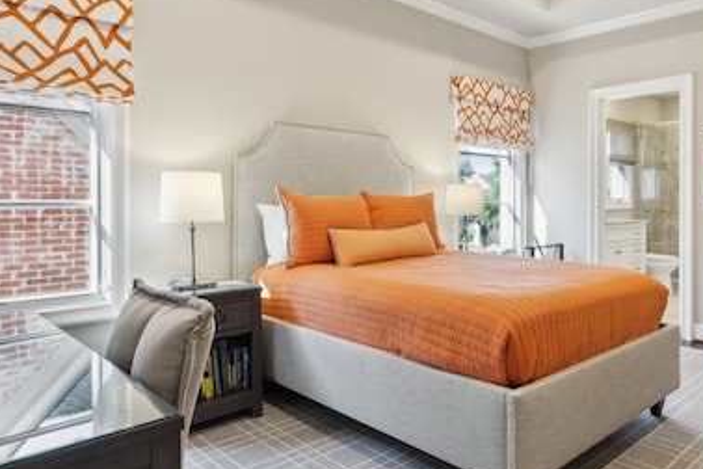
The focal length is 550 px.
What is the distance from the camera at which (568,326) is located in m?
2.12

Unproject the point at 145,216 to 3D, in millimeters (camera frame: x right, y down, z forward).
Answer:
(-1092, -106, 3190)

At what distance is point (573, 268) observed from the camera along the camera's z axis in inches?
112

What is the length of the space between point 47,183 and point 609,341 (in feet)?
9.27

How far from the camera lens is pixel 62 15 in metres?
2.77

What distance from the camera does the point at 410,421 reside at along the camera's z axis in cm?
228

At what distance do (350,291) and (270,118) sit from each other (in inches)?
59.1

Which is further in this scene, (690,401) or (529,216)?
(529,216)

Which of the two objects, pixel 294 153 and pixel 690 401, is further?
pixel 294 153

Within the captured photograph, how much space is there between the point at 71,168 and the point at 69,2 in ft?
2.68

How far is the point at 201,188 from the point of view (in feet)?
9.65

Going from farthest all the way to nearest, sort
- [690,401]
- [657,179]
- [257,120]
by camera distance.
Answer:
[657,179], [257,120], [690,401]

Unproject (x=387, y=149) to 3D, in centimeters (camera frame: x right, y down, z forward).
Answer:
(30, -65, 418)

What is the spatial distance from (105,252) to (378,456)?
178 cm

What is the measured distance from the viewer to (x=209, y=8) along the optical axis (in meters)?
3.32

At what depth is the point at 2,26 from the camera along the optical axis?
104 inches

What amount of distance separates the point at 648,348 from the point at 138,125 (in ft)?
9.39

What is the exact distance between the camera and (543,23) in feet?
15.4

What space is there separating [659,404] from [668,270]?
13.4 feet

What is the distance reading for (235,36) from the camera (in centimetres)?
343

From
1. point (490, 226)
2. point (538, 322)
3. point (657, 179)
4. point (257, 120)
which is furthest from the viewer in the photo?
point (657, 179)

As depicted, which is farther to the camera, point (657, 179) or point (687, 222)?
point (657, 179)

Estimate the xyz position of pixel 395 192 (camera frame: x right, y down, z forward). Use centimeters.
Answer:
(36, -33, 422)
